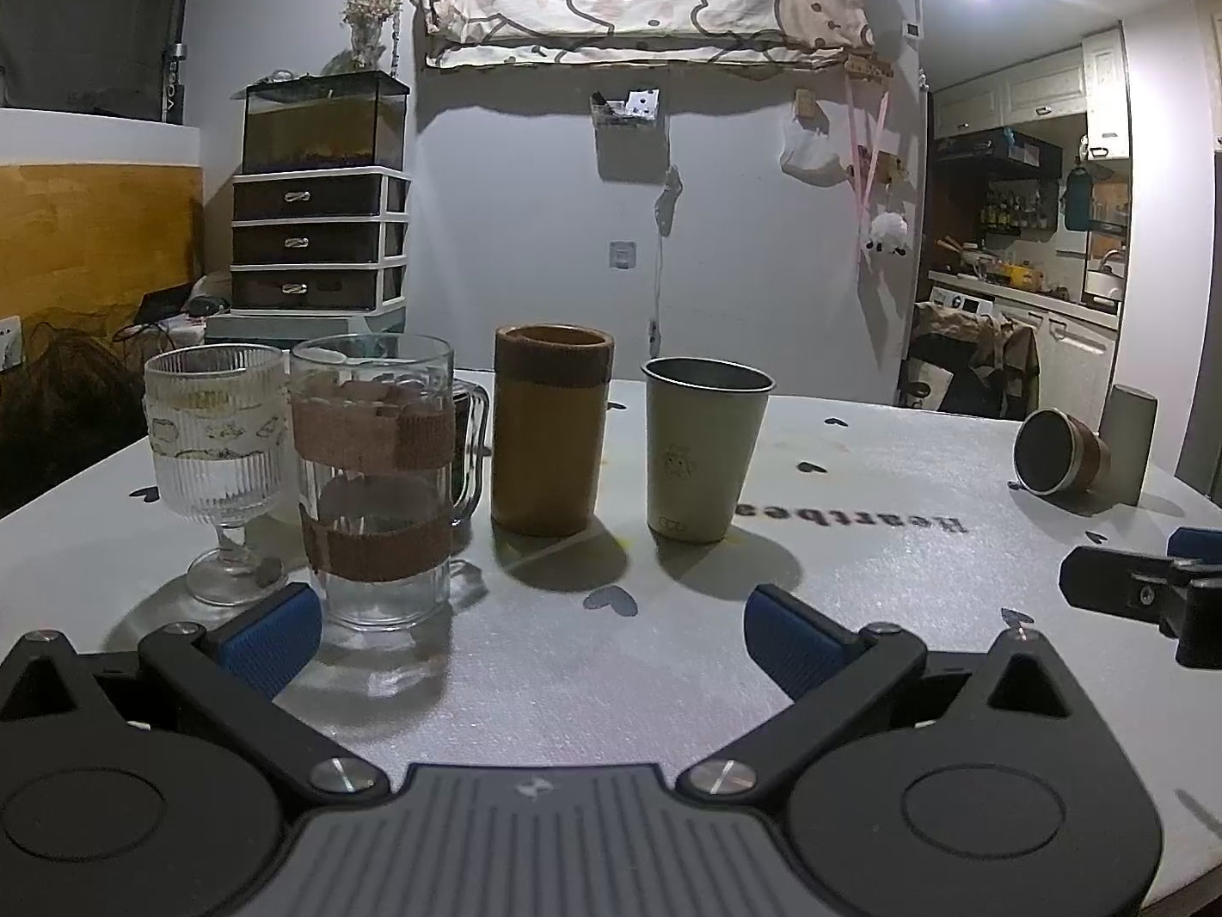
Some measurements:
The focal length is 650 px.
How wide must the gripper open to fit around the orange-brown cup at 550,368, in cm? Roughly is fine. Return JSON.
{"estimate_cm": 6}
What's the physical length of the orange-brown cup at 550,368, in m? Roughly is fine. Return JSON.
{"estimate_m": 0.13}
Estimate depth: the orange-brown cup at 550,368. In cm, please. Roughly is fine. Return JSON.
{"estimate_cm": 35}
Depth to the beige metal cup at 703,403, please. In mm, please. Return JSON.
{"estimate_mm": 339}
